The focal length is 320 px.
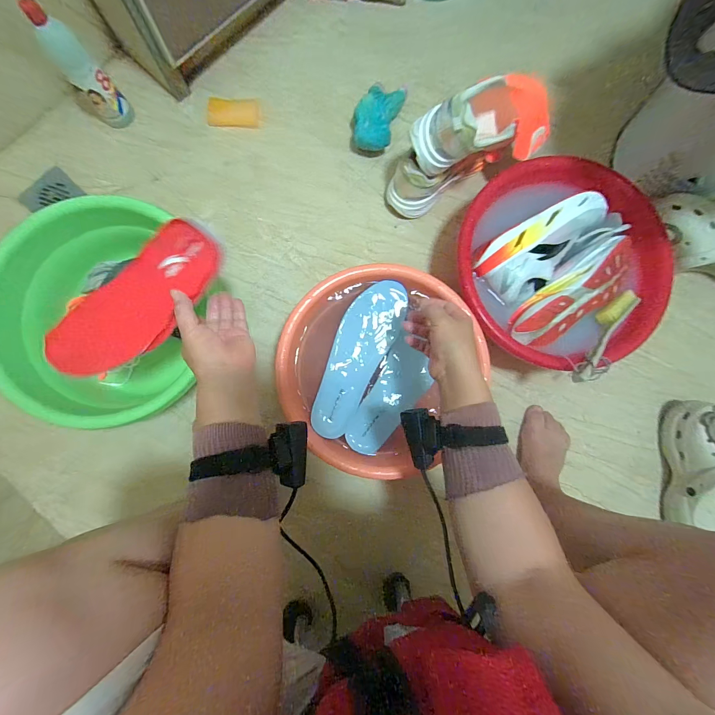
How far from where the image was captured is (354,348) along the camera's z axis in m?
0.565

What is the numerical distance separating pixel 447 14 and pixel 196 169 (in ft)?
2.160

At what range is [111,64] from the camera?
0.662m

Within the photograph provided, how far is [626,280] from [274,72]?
84.5 centimetres

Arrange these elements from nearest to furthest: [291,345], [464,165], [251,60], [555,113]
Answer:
[291,345], [464,165], [251,60], [555,113]

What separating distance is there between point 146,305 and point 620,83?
3.398 ft

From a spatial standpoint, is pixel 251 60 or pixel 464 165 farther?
pixel 251 60

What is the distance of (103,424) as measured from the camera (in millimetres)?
495

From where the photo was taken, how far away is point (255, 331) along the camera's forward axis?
648 mm

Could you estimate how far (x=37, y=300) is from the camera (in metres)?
0.551

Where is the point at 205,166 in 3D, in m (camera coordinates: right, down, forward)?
(-0.319, -0.400, 0.678)

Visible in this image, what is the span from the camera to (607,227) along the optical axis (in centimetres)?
58.1

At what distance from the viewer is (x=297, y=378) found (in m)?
0.546

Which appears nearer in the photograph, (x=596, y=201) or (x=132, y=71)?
(x=596, y=201)

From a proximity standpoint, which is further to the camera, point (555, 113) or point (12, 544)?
point (555, 113)

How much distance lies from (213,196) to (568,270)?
690 millimetres

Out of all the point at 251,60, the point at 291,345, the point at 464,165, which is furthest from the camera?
the point at 251,60

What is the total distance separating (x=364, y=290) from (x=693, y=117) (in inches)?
25.80

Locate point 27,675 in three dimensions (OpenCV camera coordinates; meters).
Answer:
(-0.208, 0.201, 0.204)

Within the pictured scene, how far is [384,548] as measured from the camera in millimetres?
604

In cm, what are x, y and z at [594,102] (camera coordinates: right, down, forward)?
(53.6, -57.8, 73.3)

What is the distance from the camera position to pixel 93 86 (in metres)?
0.579

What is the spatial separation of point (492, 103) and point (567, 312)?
1.350 ft
